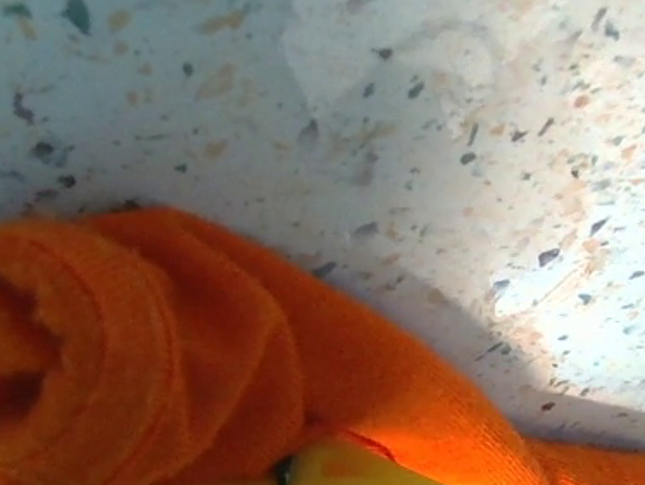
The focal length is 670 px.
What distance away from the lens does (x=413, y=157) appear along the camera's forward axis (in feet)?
0.227

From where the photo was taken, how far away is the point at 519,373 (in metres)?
0.105

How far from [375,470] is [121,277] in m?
0.038

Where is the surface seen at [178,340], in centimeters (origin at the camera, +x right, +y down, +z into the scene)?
(-1.4, 1.0, 6.5)

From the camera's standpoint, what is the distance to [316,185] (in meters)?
0.068

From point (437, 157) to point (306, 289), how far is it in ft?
0.064

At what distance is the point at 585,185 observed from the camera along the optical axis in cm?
8.0

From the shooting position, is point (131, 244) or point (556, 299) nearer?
point (131, 244)

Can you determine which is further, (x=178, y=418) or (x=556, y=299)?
(x=556, y=299)

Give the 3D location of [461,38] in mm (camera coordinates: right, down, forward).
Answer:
(13, -19, 62)

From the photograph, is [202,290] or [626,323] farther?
[626,323]

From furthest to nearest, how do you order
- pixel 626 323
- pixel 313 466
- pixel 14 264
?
pixel 626 323
pixel 313 466
pixel 14 264

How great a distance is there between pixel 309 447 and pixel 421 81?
1.83 inches

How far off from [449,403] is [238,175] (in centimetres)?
4.4

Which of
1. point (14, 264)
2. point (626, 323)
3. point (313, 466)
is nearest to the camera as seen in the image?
point (14, 264)

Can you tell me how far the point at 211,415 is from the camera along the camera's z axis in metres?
0.070

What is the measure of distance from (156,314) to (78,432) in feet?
0.045

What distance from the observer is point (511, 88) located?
67 millimetres

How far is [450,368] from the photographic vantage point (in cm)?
8.9

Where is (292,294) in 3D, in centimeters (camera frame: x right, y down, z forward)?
(-0.3, 0.6, 7.3)

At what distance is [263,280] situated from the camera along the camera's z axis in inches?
2.79

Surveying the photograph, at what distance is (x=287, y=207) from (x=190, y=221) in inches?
0.40

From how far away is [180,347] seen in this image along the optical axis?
65mm
